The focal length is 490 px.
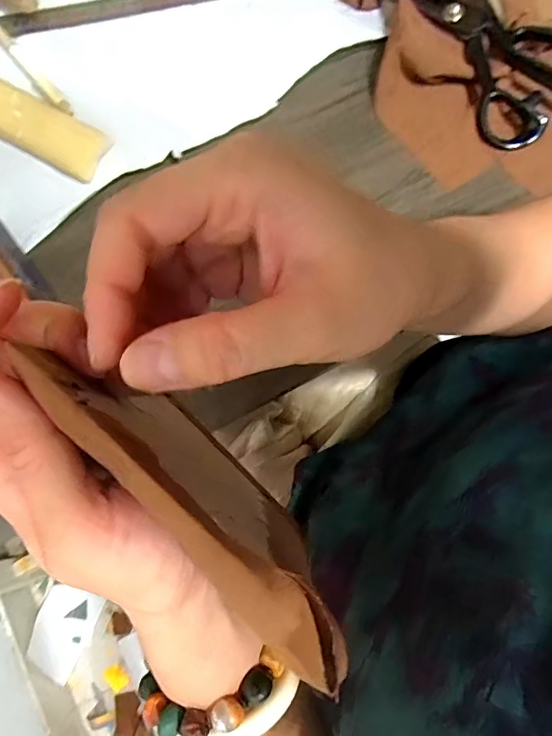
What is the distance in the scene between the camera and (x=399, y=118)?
43.7 centimetres

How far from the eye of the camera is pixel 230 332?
0.14 m

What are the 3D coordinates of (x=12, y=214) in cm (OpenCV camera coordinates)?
(-22.0, -12.6, 41.1)

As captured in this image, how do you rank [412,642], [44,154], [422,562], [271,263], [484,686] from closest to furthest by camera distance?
[271,263]
[484,686]
[412,642]
[422,562]
[44,154]

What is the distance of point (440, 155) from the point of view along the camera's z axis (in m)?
0.44

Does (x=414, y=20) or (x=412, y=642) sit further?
(x=414, y=20)

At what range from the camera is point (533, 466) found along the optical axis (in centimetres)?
23.6

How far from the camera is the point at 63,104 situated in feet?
1.42

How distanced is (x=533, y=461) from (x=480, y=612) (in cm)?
7.7

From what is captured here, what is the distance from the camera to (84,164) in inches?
16.50

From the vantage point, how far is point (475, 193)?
0.43m

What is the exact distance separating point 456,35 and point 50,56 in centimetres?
35.6

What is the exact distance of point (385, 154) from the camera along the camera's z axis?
0.43 meters

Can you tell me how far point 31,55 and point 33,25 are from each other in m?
0.04

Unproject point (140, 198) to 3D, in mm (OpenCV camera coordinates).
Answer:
(-38, -47, 140)

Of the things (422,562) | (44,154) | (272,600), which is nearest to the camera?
(272,600)

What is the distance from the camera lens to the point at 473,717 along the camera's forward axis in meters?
0.17

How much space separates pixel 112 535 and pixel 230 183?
0.363 ft

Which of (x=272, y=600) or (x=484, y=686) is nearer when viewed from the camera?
(x=272, y=600)

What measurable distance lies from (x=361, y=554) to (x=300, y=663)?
16.9 cm

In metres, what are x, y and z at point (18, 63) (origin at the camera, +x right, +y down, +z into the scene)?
(-0.232, -0.271, 0.452)

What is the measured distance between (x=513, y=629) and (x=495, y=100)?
414 millimetres

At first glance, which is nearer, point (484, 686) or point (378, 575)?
point (484, 686)
